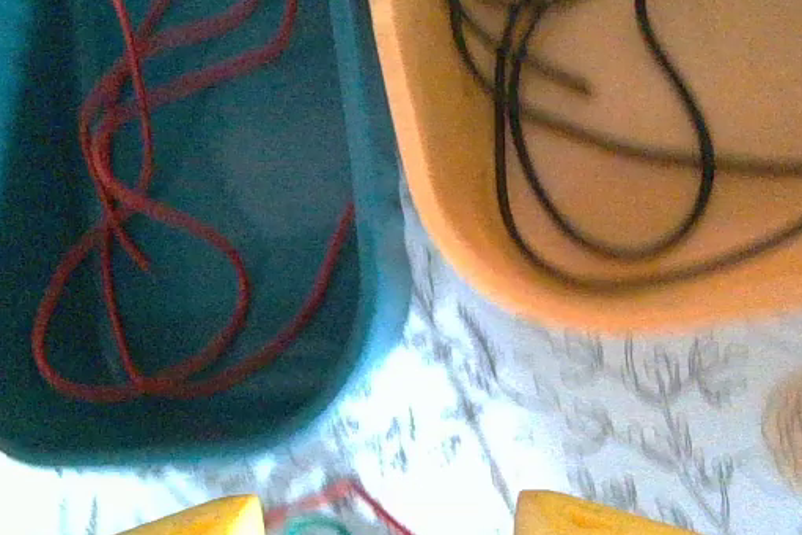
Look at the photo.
Could you estimate how far the orange tray at x=763, y=109 is from the fingertips of the gripper?
approximately 16.2 cm
Could you estimate how far the teal tray at x=268, y=154 is from the fingertips of the gripper?
approximately 17.4 cm
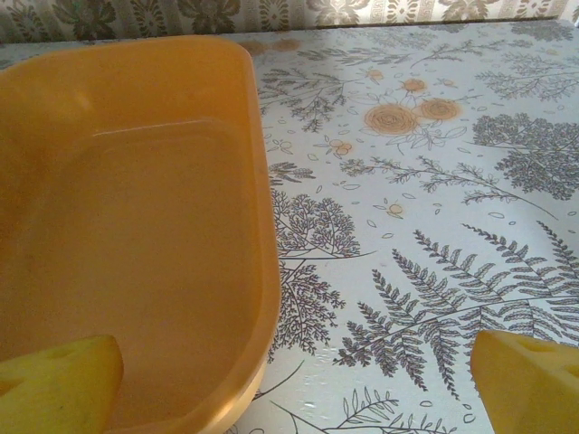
Could you estimate how far the orange tray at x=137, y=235 is from the fingertips of the gripper?
approximately 14.8 cm
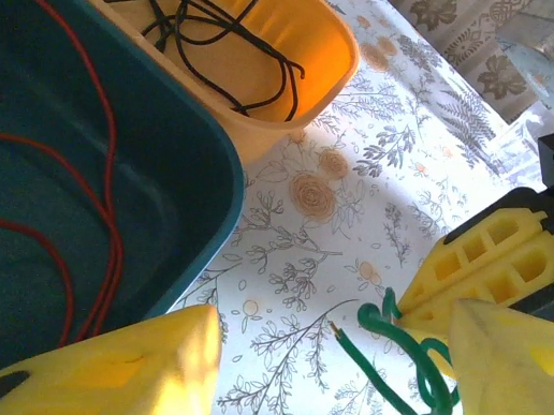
Could you estimate how far the teal tray at x=178, y=180 is from the fingertips of the gripper?
approximately 15.9 cm
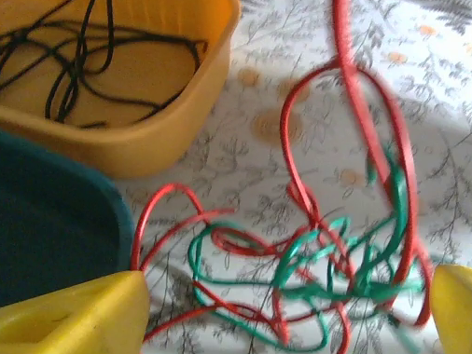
Could you estimate how far the teal tray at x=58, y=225 is from the fingertips of the gripper?
approximately 18.3 cm
